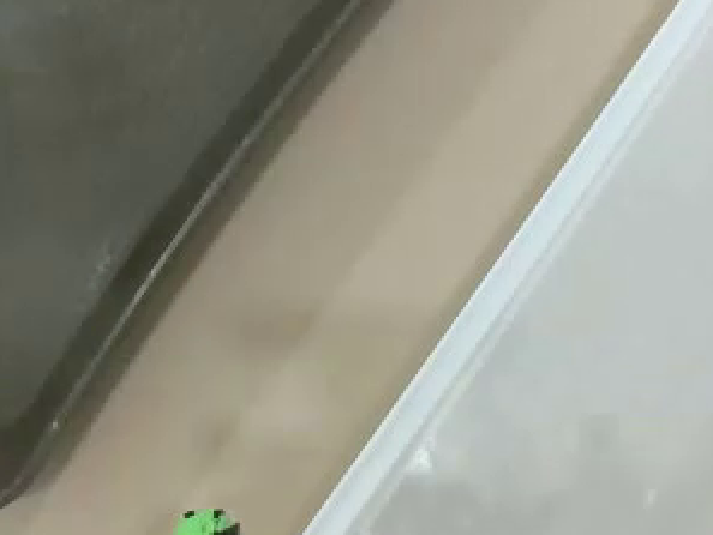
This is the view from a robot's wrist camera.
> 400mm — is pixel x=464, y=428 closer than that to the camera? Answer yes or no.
yes
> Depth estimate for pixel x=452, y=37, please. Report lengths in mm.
263mm
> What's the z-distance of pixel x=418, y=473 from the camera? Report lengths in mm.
246mm
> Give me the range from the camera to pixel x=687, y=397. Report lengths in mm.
248mm
